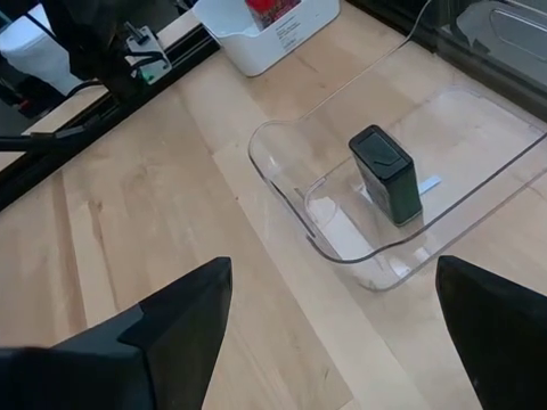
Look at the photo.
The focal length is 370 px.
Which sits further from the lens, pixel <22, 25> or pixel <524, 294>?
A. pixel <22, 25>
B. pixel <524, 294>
A
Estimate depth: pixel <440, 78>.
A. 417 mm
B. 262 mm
A
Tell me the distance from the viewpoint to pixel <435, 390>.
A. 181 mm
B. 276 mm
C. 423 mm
B
